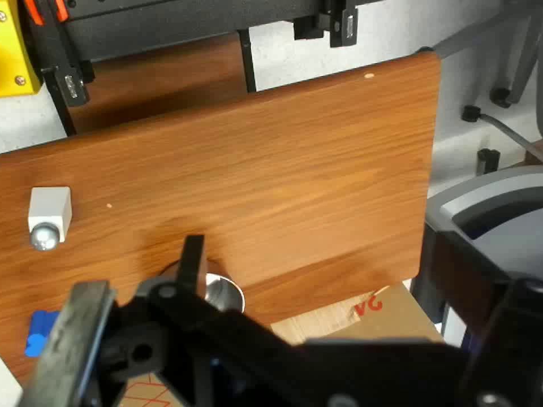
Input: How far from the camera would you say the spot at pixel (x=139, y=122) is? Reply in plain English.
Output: Roughly 43.7 cm.
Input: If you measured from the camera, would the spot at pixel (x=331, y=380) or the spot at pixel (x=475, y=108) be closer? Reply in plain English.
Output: Going with the spot at pixel (x=331, y=380).
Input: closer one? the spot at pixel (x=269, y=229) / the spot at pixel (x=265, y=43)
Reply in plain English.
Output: The spot at pixel (x=269, y=229) is nearer.
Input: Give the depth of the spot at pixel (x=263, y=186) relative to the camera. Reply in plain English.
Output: Close to 50.0 cm.
